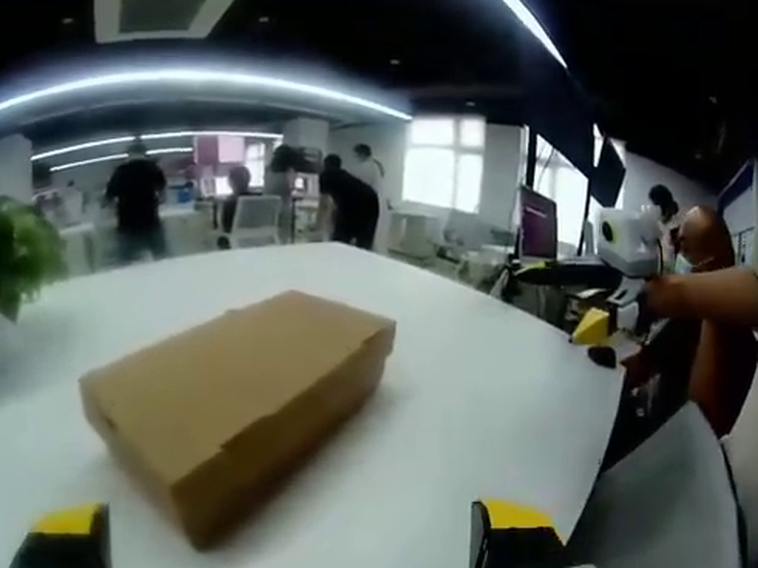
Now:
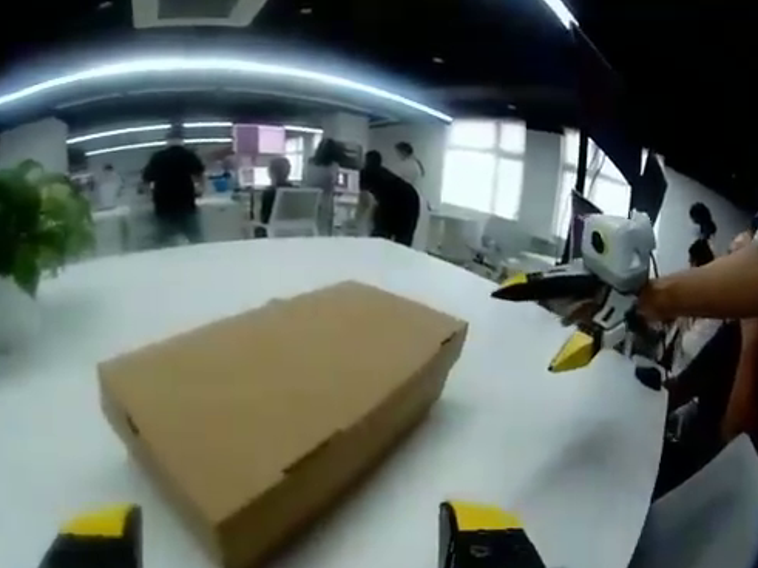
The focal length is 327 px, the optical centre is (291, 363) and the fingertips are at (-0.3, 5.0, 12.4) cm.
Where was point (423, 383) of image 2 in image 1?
[348, 376]
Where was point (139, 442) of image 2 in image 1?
[114, 435]
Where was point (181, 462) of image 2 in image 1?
[144, 445]
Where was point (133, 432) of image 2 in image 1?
[111, 428]
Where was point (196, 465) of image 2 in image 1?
[156, 446]
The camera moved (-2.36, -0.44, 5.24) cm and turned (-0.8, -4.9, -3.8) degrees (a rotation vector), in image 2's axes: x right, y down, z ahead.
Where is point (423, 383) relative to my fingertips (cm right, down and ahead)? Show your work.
Same point in image 1: (348, 376)
Lens distortion: too large to triangulate
Depth ≈ 24.7 cm
Right of the camera ≈ 10.6 cm
Down from the camera ≈ 1.6 cm
Offset = (right, down, depth) - fingertips = (10.6, 1.6, 24.7) - (-0.3, 5.0, 12.4) = (10.9, -3.4, 12.3) cm
Between the fingers? no
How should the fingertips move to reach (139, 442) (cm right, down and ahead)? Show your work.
Same point in image 1: (114, 435)
Lens distortion: large, but it has little effect on this depth
With the camera's turn undone = (114, 435) rotated by (0.8, 4.9, 3.8) degrees = (145, 417)
Disparity in y = 417 - 442 = -25 px
Pixels from centre = 417 - 363 = 54 px
Depth = (focal length × move down - pixels from centre × move ahead) / disparity = (327 × (-0.44) - 54 × 5.24) / (-25) = (-143.88 - 282.96) / (-25) = -426.84 / (-25) = 17.1 cm
Right of the camera ≈ -8.8 cm
Down from the camera ≈ 4.5 cm
Offset = (right, down, depth) - fingertips = (-8.8, 4.5, 17.1) - (-0.3, 5.0, 12.4) = (-8.5, -0.5, 4.7) cm
Between the fingers? no
